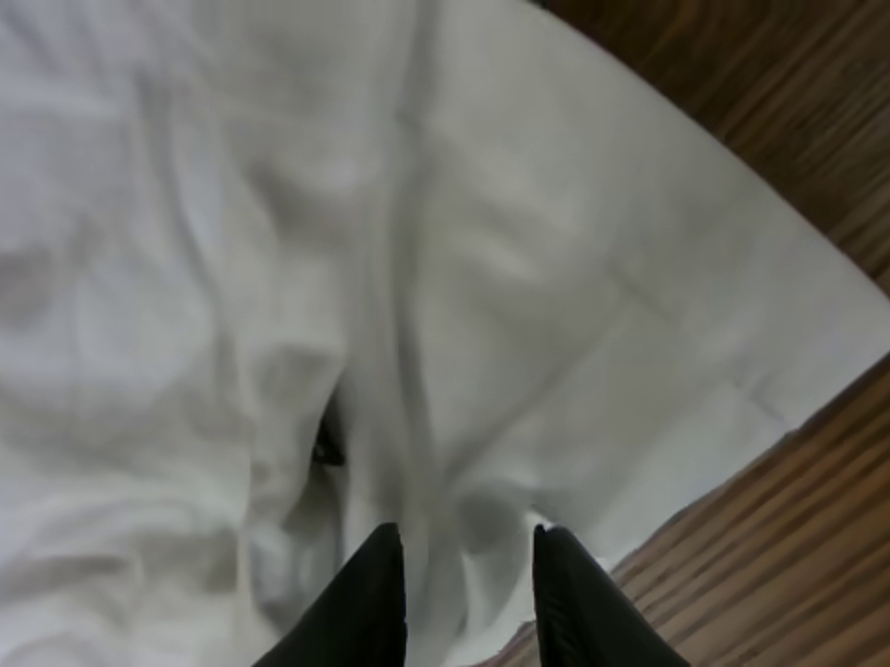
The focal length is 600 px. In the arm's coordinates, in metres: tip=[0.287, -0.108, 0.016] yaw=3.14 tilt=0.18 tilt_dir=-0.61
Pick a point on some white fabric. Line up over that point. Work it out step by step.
White fabric: at (251, 197)
Spot straight below the gripper: (502, 461)
Offset right in the image ≈ -0.047 m
Offset up in the image ≈ 0.051 m
Image right, in the arm's axes = (cos(yaw), sin(yaw)) = (cos(3.14), sin(3.14)) = (-1.000, 0.002)
Image up, in the arm's axes = (-sin(yaw), cos(yaw)) = (-0.002, -1.000)
Move = offset right × image right + offset up × image up = -0.047 × (-1.000, 0.002) + 0.051 × (-0.002, -1.000) = (0.047, -0.051) m
Target = tip + move = (0.287, -0.108) + (0.047, -0.051) = (0.334, -0.159) m
Distance to move = √(0.047² + (-0.051)²) = 0.069 m
Lined up before the move (within 0.02 m)? 0.069 ≥ 0.02, so no
